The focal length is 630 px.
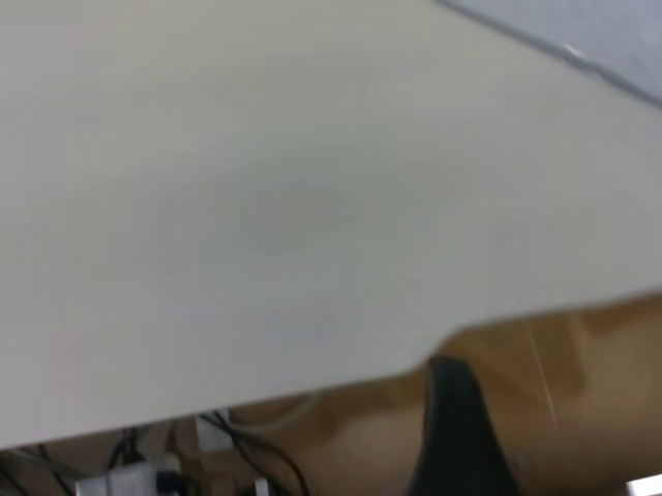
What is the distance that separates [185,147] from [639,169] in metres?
0.329

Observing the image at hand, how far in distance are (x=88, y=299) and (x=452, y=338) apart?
24.6 centimetres

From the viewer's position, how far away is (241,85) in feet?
1.551

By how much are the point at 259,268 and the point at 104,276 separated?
0.341ft

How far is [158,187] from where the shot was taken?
0.451 m

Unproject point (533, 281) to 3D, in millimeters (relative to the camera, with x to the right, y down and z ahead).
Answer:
(135, 18, 439)

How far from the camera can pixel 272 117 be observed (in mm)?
467

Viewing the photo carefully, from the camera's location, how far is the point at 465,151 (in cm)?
46.3

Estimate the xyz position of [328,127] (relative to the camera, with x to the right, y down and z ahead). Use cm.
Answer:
(-0.7, -9.4, 46.6)

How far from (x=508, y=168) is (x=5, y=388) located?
372 millimetres

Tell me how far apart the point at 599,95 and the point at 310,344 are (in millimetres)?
284

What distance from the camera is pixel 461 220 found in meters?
0.450

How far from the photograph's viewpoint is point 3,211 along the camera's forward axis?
44.4 centimetres

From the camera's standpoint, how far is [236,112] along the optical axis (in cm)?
46.7

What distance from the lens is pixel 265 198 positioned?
45.1cm

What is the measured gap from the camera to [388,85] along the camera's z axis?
47.5 centimetres

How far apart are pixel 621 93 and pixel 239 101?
28.4cm

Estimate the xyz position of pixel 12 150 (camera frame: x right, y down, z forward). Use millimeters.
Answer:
(-231, -75, 456)
